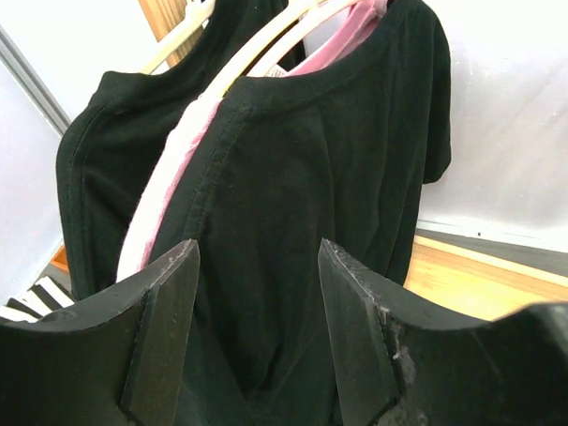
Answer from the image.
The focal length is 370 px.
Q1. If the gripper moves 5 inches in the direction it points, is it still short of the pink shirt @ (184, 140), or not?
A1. No.

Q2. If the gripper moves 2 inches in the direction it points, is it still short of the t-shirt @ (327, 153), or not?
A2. Yes.

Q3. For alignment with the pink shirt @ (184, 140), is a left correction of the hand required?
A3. Yes.

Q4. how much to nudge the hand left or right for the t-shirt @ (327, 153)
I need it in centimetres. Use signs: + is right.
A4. 5.2

